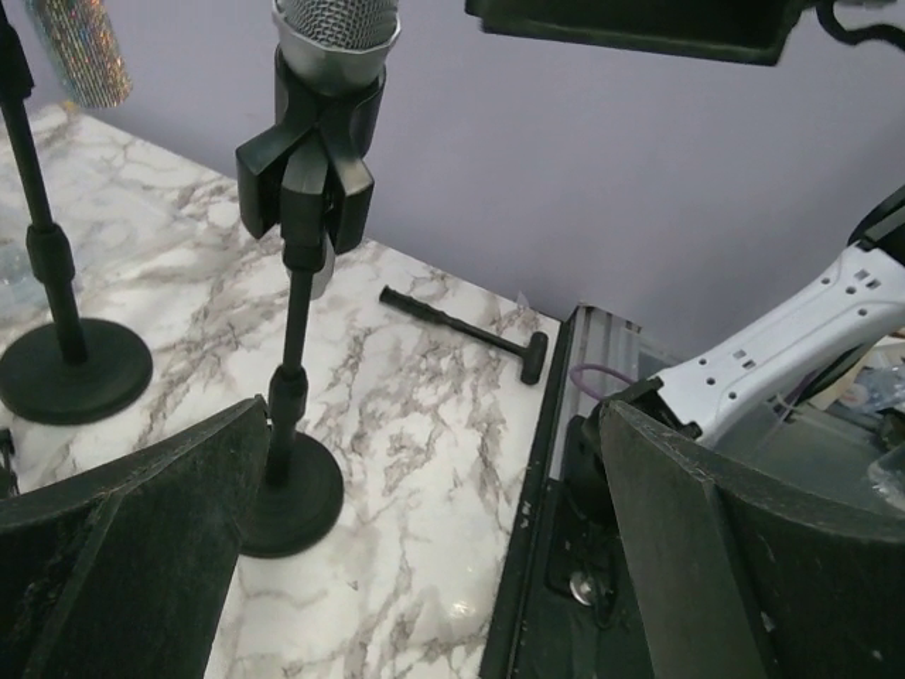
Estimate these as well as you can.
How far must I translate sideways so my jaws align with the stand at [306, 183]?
Should be 2 inches to the left.
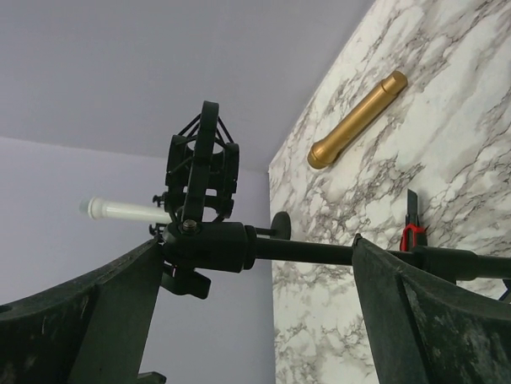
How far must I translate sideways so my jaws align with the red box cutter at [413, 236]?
Should be 7 inches to the right.
